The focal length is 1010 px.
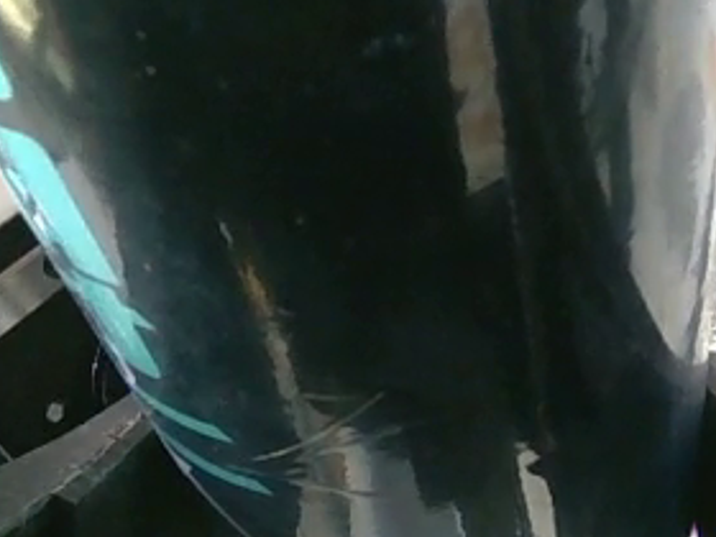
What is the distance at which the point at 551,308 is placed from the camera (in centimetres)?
8.1

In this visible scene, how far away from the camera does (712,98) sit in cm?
7.9

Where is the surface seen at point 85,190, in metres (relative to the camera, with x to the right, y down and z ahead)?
(-0.020, -0.006, 0.077)

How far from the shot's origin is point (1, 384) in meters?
0.208

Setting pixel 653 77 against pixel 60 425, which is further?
pixel 60 425

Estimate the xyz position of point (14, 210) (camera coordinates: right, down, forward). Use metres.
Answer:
(-0.067, -0.011, 0.205)

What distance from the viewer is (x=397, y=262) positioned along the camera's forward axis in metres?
0.076

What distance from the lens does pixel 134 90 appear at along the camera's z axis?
0.225 ft

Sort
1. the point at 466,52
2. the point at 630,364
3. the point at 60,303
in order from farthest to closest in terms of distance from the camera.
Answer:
1. the point at 60,303
2. the point at 630,364
3. the point at 466,52

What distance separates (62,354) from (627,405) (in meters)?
0.149

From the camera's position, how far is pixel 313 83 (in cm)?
6.7

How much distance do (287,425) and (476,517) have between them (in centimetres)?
2.0

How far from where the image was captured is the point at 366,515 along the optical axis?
9.4 centimetres

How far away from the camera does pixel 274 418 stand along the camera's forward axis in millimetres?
88

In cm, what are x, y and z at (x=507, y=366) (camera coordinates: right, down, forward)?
(1.3, 0.8, 8.3)

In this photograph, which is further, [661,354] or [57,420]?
[57,420]

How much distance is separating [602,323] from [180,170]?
3.8cm

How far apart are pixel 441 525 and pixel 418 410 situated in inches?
0.60

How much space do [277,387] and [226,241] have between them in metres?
0.016

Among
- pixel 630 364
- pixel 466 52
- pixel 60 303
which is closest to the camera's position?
pixel 466 52

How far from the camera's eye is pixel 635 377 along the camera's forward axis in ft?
0.300

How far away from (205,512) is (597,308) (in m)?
0.038

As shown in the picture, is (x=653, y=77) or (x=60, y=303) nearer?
(x=653, y=77)
